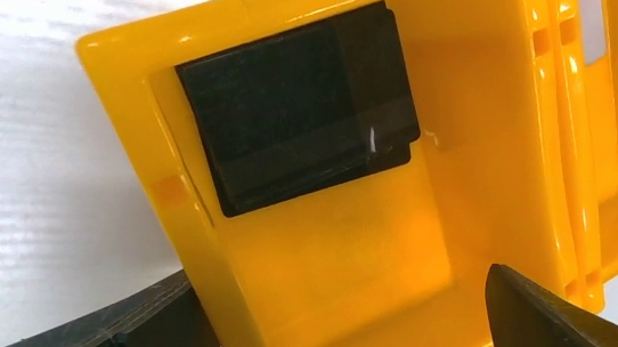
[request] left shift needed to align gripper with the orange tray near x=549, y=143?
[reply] no
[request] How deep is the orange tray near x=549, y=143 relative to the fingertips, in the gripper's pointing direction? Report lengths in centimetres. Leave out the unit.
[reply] 3.6
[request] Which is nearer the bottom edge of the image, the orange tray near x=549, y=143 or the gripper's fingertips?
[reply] the gripper's fingertips
